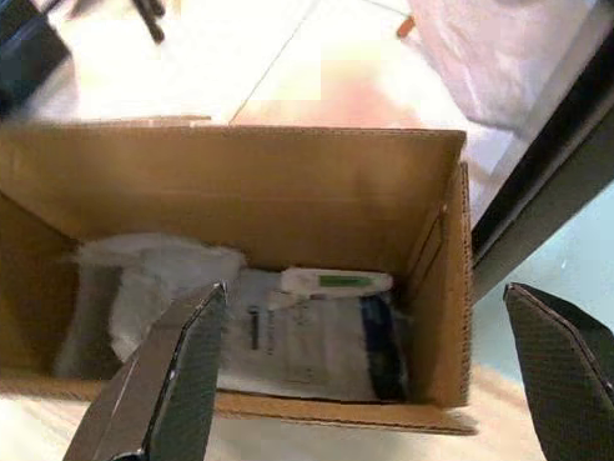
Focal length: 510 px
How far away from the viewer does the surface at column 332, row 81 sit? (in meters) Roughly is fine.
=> 0.91 meters from the camera.
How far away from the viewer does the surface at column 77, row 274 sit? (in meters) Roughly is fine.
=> 0.63 meters or so.
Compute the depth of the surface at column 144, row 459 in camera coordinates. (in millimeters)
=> It's about 68 millimeters away.
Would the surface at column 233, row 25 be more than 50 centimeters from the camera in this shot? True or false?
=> true
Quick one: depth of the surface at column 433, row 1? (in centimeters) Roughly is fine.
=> 59 centimeters.
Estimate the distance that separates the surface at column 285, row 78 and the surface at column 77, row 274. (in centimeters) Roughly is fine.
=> That's roughly 50 centimeters.
